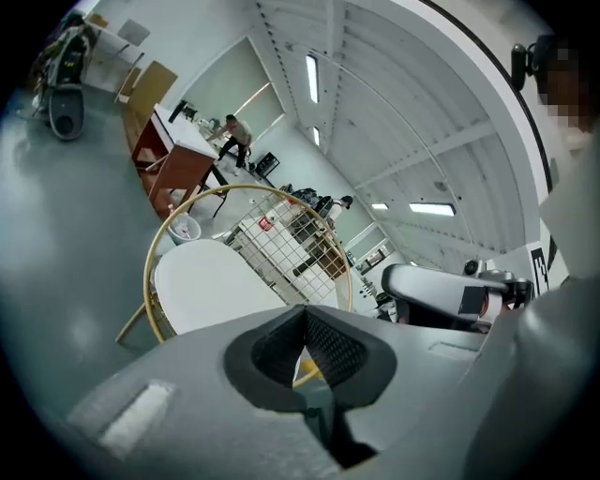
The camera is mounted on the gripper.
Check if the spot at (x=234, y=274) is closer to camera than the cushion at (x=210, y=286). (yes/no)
No
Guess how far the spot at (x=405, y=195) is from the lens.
2.84 m
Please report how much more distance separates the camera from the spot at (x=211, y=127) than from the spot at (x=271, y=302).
2.34 m
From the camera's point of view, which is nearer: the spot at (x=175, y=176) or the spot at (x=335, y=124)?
The spot at (x=175, y=176)
